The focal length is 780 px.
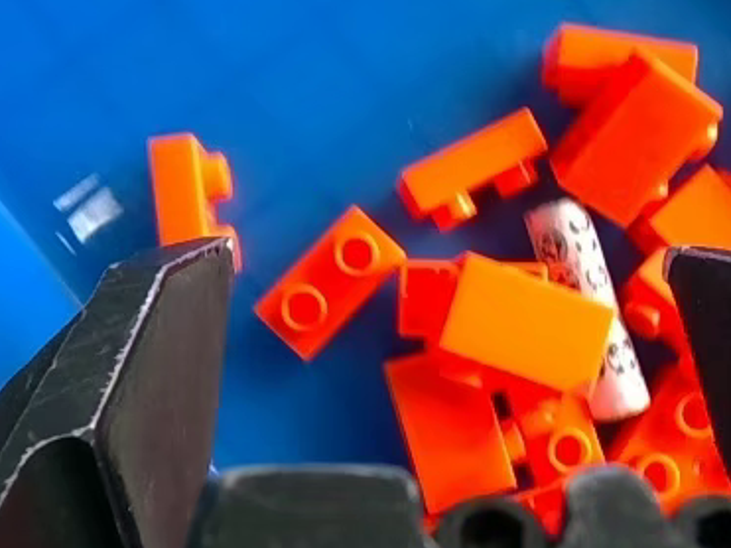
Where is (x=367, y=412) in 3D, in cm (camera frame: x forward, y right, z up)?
(16.7, 0.1, -2.9)

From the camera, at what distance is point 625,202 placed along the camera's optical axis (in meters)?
0.159

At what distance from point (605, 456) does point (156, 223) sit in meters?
0.108

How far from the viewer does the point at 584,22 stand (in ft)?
0.589

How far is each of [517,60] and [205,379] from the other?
120 mm

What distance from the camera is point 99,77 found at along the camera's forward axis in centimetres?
17.5

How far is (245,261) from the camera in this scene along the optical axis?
171mm

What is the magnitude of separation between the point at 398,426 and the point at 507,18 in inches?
3.81

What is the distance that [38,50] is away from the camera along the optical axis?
6.87 inches

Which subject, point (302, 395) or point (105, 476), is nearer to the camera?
point (105, 476)

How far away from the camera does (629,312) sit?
0.526 feet

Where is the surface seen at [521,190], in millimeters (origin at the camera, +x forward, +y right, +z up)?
(166, 34, 18)

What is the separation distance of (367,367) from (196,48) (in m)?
0.082

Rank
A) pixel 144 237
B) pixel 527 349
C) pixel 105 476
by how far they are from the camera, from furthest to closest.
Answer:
pixel 144 237, pixel 527 349, pixel 105 476

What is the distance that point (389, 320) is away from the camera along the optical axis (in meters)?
0.170

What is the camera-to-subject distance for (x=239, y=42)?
177mm

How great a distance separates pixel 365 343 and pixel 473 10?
8.2 centimetres

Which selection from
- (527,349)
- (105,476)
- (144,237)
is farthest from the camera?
(144,237)

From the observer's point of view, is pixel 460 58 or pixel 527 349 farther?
pixel 460 58

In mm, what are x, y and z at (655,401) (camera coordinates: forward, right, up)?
(160, 60, -26)

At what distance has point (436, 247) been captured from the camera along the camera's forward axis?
0.172 meters

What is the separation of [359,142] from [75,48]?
6.7 cm

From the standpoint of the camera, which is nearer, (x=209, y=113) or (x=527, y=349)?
(x=527, y=349)
